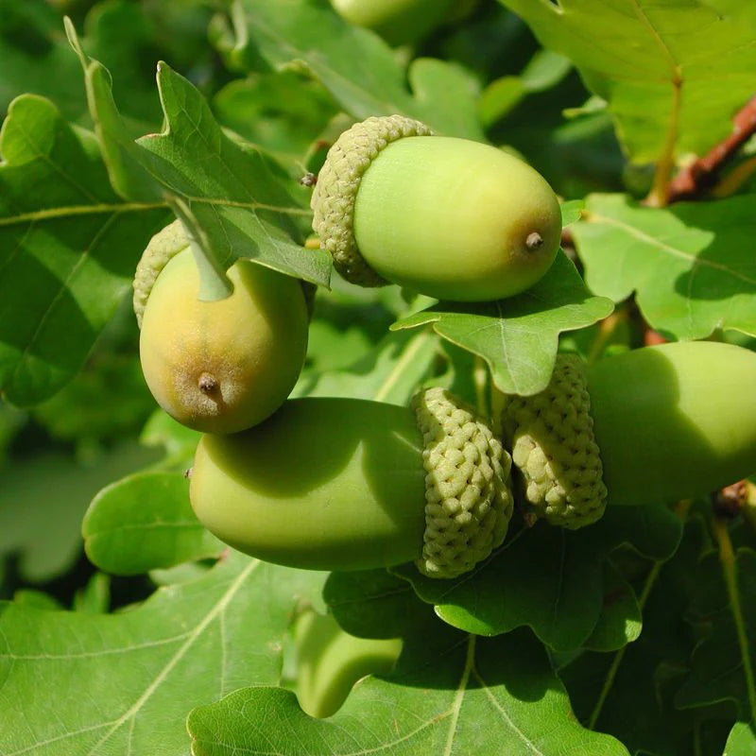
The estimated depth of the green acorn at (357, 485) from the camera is 0.141 m.
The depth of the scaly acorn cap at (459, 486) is 0.142 m.
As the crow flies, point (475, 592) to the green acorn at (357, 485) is 0.021 m.
